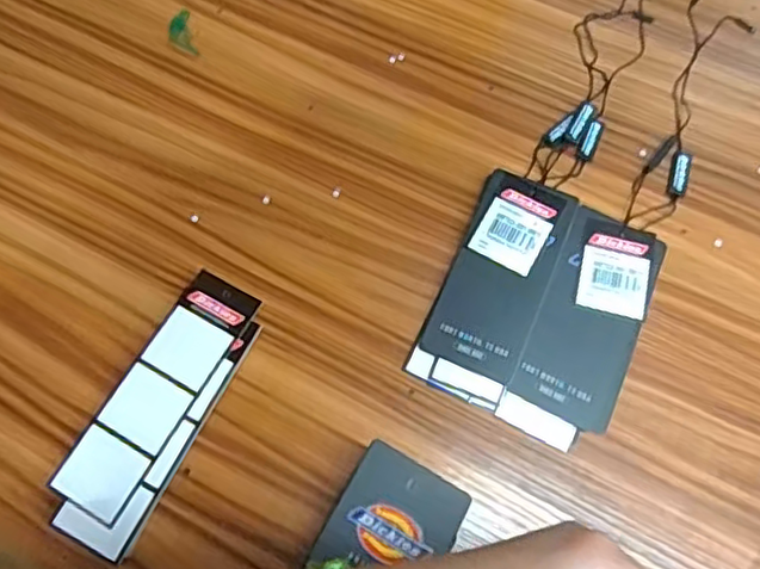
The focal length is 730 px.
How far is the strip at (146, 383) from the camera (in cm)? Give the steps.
Edge pixels: (228, 283), (78, 506)
Real size: about 12.9 cm
Size in the image = sqrt((228 - 78)^2 + (506 - 283)^2) = 269 px
Depth = focal length * real size / size in the image = 730 * 12.9 / 269 = 35.0 cm
